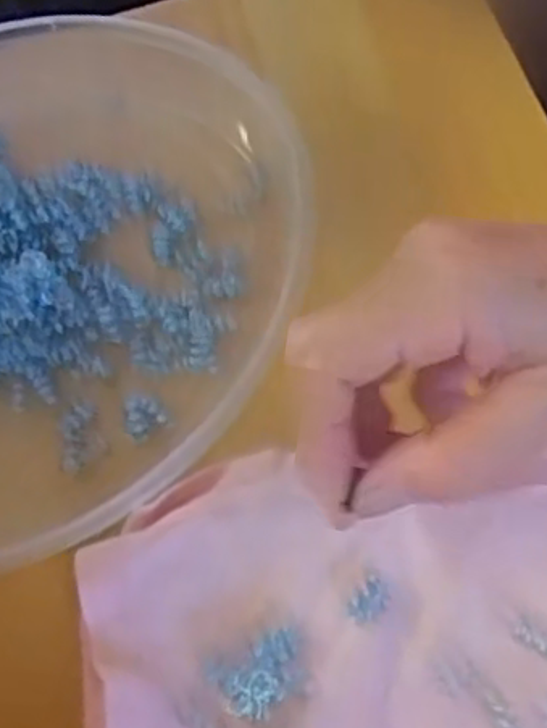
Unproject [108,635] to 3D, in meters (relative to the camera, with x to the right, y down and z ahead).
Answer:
(-0.048, 0.079, 0.301)

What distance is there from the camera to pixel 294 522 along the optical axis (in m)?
0.302

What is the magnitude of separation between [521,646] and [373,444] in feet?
0.235

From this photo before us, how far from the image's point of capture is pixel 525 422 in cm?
25.0

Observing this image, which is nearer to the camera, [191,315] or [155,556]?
[155,556]

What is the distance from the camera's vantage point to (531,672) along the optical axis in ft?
0.917

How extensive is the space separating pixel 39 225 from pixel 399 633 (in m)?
0.207

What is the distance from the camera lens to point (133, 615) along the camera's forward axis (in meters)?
0.302

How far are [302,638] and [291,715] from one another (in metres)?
0.021

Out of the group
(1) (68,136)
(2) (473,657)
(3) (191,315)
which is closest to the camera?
(2) (473,657)

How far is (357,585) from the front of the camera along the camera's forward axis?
294mm

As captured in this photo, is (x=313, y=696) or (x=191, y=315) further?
(x=191, y=315)

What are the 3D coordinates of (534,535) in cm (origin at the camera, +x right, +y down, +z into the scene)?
(8.1, 5.2, 29.6)

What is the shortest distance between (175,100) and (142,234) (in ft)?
0.216

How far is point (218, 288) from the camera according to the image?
0.360 meters

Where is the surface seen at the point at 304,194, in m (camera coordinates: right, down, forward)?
(0.011, -0.060, 0.330)

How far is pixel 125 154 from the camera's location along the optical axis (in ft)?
1.370

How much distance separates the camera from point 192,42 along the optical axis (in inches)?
15.23

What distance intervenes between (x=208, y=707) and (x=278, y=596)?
0.035 m

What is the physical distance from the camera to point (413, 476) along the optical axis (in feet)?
0.844

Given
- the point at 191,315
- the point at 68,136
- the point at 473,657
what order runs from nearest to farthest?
1. the point at 473,657
2. the point at 191,315
3. the point at 68,136

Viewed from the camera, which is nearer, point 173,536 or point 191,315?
point 173,536

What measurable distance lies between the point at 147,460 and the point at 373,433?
0.090 m
